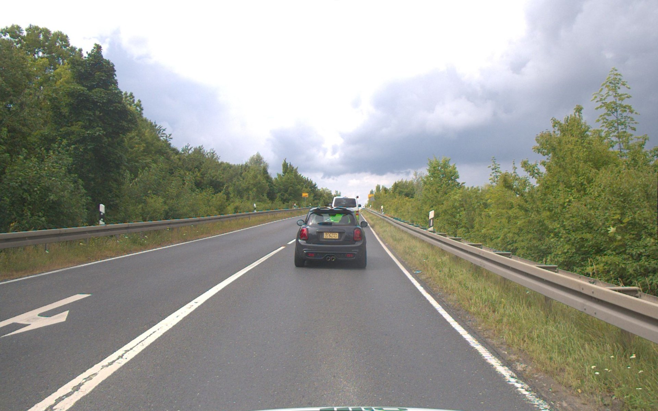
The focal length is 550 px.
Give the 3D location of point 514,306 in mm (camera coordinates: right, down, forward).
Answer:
(2400, 1321, 7373)

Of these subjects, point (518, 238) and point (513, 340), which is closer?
point (513, 340)

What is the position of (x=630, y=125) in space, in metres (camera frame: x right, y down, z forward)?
(6.43, -1.59, 12.02)

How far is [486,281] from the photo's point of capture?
31.6ft

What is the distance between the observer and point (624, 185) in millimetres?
8583

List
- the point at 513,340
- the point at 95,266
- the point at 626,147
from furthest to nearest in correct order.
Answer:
1. the point at 95,266
2. the point at 626,147
3. the point at 513,340

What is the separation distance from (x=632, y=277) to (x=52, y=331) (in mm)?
7928

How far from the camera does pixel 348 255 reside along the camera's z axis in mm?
12630

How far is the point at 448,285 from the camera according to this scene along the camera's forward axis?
10306 mm

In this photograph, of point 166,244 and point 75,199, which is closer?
point 75,199

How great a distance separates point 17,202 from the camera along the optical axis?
15362 millimetres

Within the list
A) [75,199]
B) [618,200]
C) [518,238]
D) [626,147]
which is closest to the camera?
[618,200]

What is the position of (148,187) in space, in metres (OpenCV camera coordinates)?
(-8.83, -0.67, 26.33)

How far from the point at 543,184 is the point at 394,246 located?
9.50 m

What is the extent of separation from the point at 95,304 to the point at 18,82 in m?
20.5

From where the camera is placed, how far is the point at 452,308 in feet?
28.0

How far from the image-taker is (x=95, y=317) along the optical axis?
7217 mm

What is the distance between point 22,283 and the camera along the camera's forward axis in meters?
9.96

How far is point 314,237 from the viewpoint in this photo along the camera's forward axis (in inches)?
500

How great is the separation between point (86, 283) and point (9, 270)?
227 centimetres

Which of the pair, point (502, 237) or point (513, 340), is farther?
point (502, 237)

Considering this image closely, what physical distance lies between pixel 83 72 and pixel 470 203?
49.3 feet

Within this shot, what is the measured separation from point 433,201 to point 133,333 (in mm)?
25814
